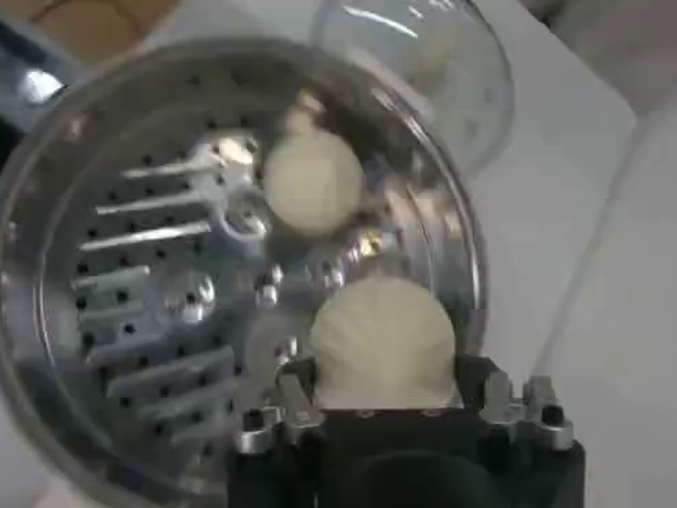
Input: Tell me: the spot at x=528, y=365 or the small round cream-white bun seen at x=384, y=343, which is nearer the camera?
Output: small round cream-white bun seen at x=384, y=343
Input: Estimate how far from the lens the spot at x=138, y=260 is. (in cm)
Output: 31.7
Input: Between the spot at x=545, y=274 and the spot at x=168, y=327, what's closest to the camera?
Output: spot at x=168, y=327
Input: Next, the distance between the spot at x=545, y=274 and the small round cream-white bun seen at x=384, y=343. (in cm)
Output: 47.2
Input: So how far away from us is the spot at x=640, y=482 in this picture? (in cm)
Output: 35.4
